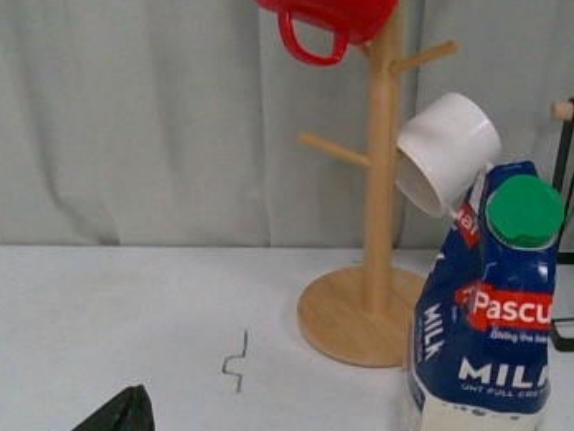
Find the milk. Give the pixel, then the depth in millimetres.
(x=477, y=377), 291 mm
